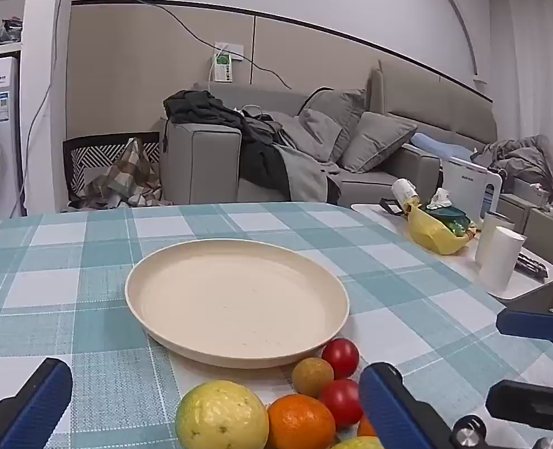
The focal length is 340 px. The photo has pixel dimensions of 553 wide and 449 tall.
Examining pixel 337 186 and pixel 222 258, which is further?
pixel 337 186

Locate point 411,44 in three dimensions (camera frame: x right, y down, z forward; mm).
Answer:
(1231, -1566, 2544)

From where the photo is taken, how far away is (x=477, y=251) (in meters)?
0.858

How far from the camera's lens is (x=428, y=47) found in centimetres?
264.5

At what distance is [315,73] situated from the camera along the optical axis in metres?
2.224

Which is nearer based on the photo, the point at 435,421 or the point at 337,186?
the point at 435,421

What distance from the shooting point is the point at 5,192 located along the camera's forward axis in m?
1.167

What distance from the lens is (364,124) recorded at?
193.7 centimetres

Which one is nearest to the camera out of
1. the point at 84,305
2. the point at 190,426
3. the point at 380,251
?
the point at 190,426

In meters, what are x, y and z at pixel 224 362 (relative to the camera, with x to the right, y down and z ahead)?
(-0.037, 0.105, 0.245)

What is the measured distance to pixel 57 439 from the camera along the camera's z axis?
0.162 m

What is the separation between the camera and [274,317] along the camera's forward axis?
341mm

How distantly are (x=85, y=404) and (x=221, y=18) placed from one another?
2.181 m

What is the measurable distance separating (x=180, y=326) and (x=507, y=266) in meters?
0.792

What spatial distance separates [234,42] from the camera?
6.326ft

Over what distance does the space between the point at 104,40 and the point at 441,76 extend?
2740 millimetres

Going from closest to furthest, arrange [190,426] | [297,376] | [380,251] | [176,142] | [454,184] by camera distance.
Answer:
[190,426]
[297,376]
[380,251]
[454,184]
[176,142]

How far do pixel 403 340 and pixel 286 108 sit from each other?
1.962m

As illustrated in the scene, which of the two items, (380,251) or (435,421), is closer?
(435,421)

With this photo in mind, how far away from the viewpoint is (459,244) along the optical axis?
2.936ft

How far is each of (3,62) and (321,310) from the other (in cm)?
152.9

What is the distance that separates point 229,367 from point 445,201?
98.2 centimetres

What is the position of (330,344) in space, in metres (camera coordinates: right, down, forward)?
(0.049, 0.101, 0.279)
